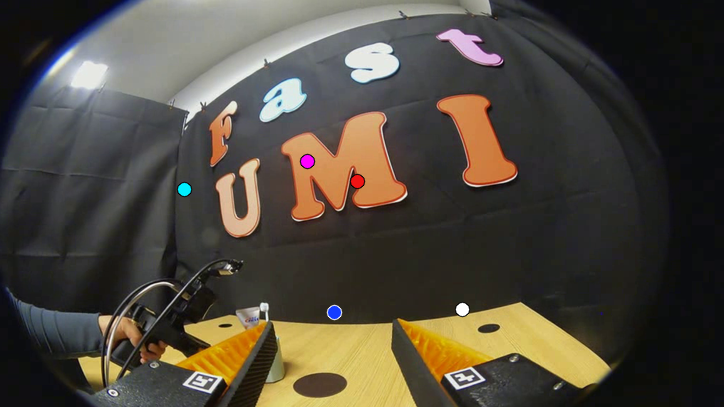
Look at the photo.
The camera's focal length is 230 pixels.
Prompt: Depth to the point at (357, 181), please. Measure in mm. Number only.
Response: 625

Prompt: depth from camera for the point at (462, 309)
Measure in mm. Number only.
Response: 508

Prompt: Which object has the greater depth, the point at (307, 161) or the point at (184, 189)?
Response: point at (184, 189)

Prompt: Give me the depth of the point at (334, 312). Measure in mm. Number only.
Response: 625

